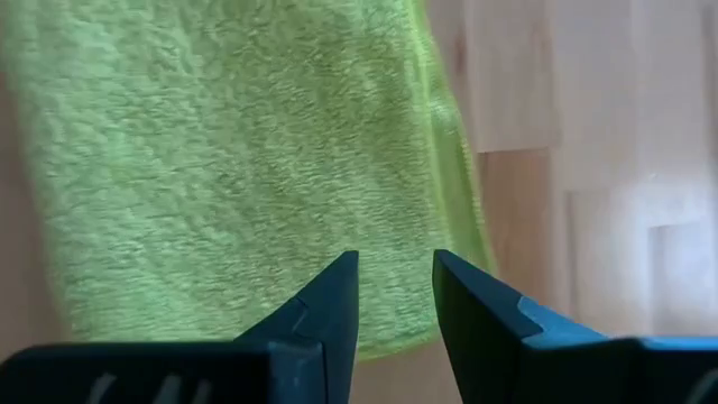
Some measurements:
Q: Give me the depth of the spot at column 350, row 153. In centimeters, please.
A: Somewhere near 15.0 cm.
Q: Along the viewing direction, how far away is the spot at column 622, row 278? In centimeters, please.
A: Its depth is about 17.8 cm.
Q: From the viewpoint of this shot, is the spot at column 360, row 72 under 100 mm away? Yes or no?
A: no
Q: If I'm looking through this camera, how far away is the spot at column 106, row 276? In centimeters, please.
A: Somewhere near 13.1 cm.
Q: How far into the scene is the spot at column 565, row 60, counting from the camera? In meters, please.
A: Its depth is about 0.171 m.
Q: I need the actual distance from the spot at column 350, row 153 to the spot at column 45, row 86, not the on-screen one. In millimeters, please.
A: Best guess: 111 mm.
